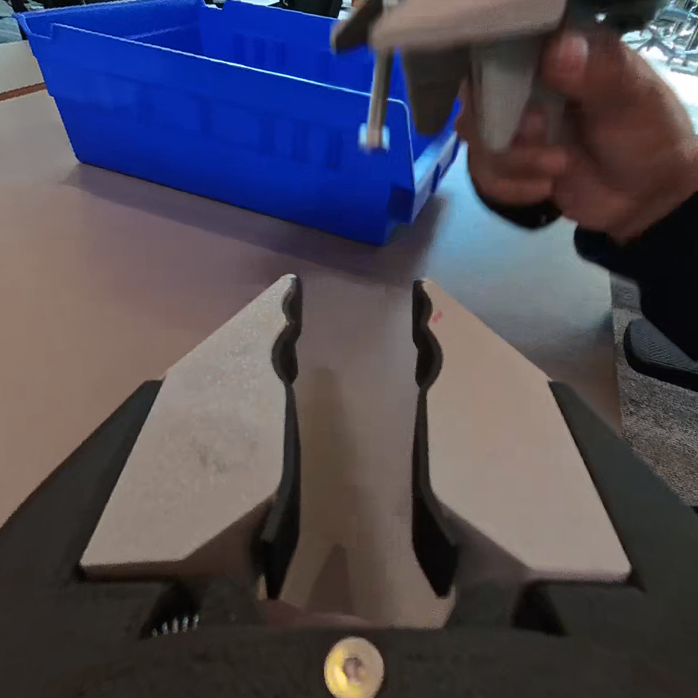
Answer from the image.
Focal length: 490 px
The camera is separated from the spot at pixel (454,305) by 4.6 inches.
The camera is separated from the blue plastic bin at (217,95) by 12.1 inches.
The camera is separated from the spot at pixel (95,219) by 13.3 inches.
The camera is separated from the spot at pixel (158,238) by 12.9 inches.
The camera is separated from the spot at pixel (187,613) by 2.7 inches.
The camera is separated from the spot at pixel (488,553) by 2.6 inches.
